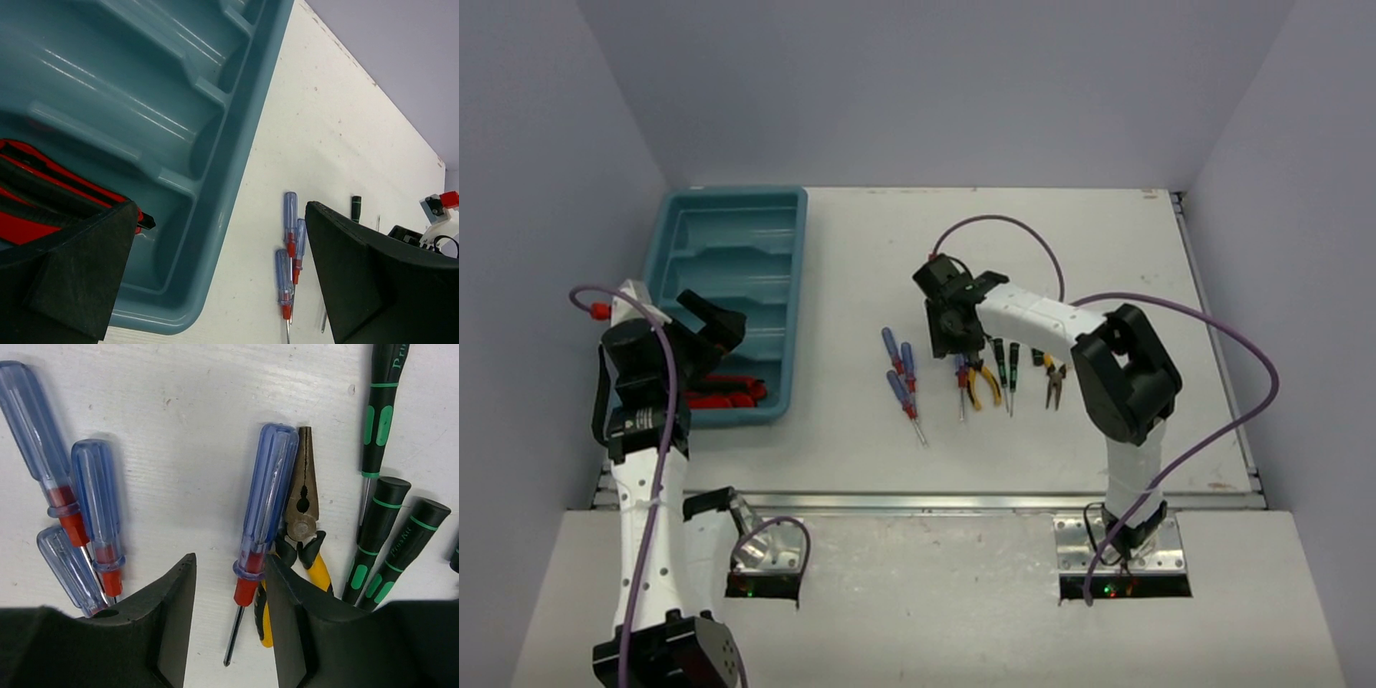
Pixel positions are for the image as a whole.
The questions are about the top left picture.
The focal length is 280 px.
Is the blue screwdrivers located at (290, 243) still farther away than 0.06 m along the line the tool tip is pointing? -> Yes.
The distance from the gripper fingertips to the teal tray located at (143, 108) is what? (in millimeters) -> ~221 mm.
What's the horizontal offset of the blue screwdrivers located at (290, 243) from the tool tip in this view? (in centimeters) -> Right: 9.9 cm.
